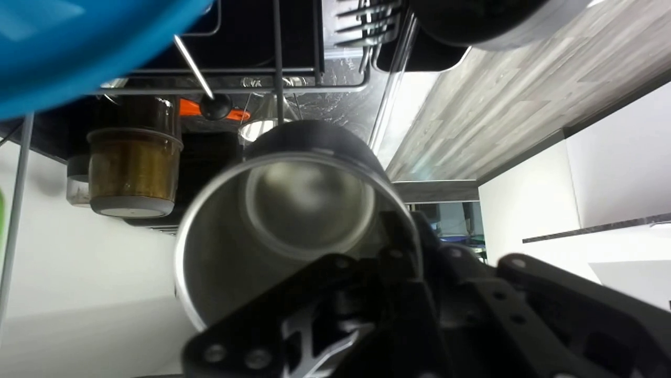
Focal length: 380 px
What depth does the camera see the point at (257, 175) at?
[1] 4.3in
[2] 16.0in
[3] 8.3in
[3] 8.3in
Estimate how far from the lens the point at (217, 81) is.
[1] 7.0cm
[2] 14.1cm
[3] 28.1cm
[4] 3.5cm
[3] 28.1cm
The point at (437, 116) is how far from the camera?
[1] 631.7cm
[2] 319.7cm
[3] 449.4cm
[2] 319.7cm
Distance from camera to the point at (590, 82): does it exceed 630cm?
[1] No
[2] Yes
[1] No
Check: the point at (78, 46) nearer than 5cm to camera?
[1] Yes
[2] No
[2] No
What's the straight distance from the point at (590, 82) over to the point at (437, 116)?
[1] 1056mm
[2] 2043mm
[1] 1056mm
